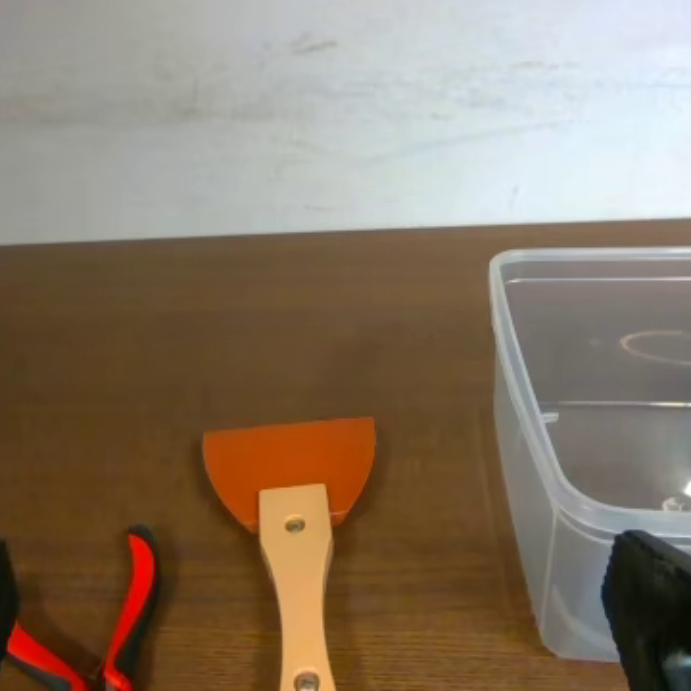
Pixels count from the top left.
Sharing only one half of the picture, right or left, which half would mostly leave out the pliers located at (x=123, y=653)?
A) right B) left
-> A
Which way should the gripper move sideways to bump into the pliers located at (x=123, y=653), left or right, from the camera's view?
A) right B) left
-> B
